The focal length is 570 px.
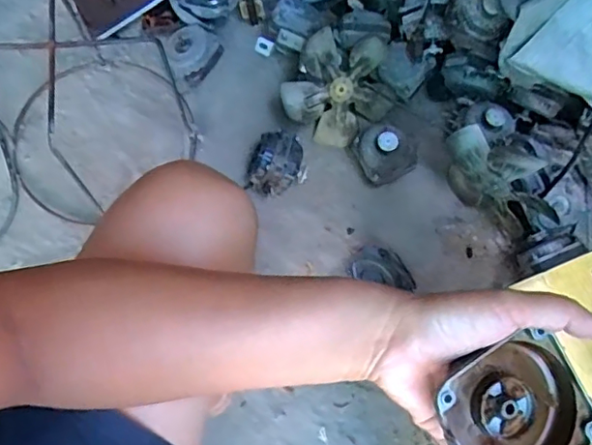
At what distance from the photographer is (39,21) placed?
3.303 ft

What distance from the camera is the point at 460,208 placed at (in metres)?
0.90

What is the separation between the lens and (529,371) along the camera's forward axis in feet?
1.13

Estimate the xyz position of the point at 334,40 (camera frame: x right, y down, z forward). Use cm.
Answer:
(6.0, -28.5, 89.7)

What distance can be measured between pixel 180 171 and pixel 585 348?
310mm

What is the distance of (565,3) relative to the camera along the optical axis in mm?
709

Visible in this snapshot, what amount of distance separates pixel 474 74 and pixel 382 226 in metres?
0.26

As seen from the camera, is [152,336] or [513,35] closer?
[152,336]

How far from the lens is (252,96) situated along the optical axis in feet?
3.18

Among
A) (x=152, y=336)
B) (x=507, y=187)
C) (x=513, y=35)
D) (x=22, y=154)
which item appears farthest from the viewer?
(x=22, y=154)

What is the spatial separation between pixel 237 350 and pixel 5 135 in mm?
723

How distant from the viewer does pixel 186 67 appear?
35.70 inches

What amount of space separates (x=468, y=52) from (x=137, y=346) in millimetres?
693

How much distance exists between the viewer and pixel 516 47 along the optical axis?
72.8 centimetres

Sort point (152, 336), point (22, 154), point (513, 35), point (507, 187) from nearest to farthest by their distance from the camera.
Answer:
point (152, 336) < point (513, 35) < point (507, 187) < point (22, 154)

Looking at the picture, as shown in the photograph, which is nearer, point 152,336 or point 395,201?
point 152,336

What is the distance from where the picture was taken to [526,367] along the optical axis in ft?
1.13

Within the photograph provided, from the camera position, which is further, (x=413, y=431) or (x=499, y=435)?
(x=413, y=431)

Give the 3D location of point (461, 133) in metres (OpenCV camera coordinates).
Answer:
(0.231, -0.125, 0.798)

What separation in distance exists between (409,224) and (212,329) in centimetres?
61.1

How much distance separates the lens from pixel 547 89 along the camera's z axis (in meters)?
0.82

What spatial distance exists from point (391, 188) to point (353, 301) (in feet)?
1.93

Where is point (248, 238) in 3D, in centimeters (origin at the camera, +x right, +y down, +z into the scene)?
(-3.3, 1.1, 39.7)
